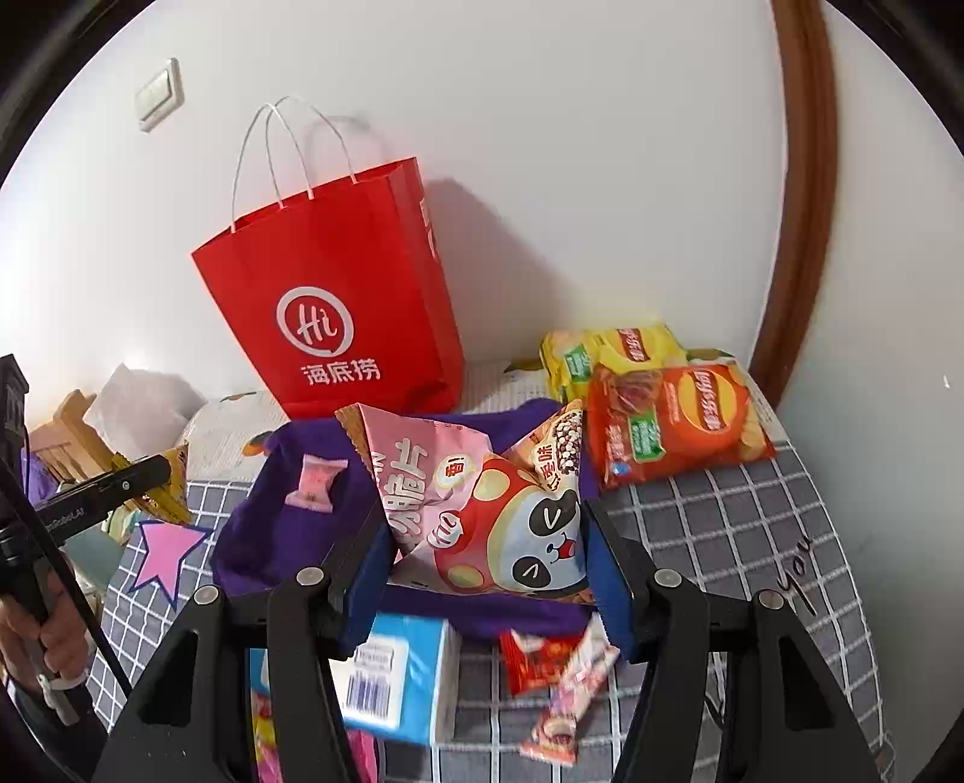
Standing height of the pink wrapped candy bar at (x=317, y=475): 0.026 metres
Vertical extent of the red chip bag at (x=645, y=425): 0.070 metres
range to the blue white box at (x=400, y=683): 0.179 metres
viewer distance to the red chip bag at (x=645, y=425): 0.312 metres
